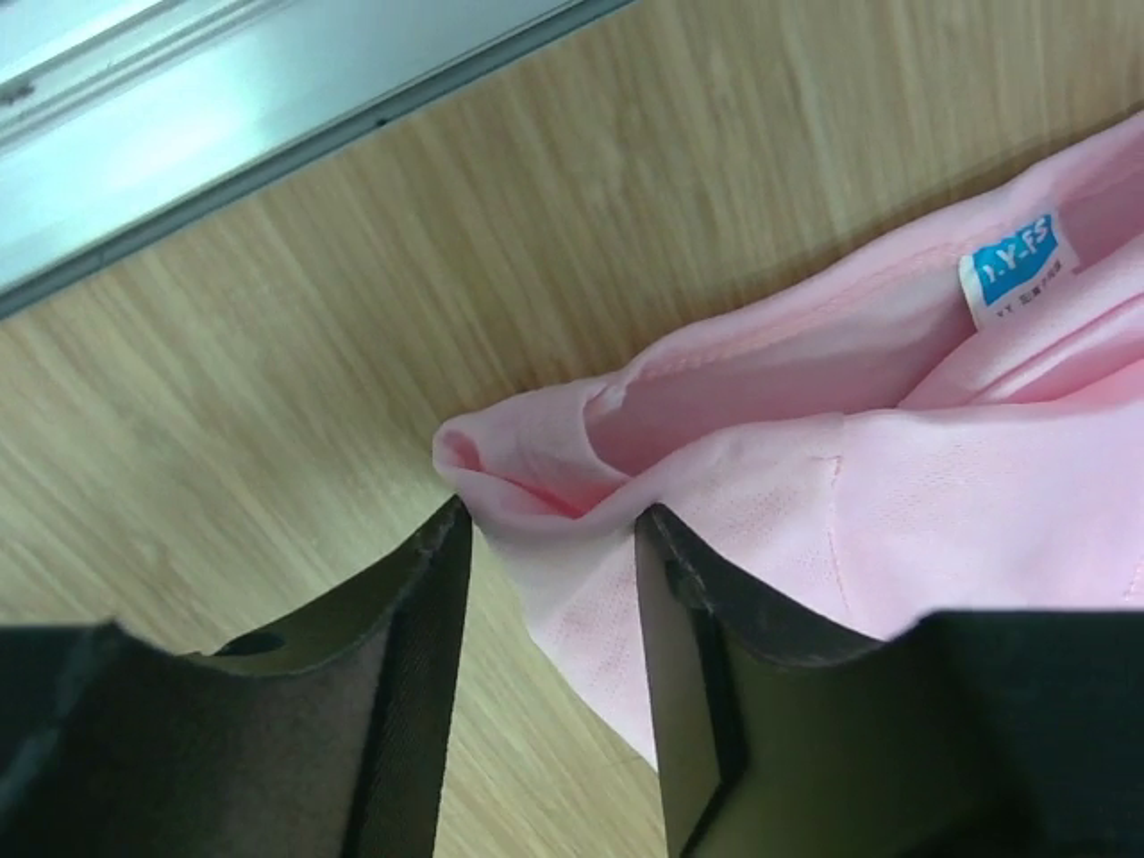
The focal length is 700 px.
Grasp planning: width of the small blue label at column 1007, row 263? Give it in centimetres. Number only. 1.0
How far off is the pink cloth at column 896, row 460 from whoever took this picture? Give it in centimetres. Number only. 15.2
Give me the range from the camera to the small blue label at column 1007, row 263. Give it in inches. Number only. 5.7
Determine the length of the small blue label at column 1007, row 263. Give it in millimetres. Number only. 18
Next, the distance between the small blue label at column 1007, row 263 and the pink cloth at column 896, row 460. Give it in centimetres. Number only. 4.7
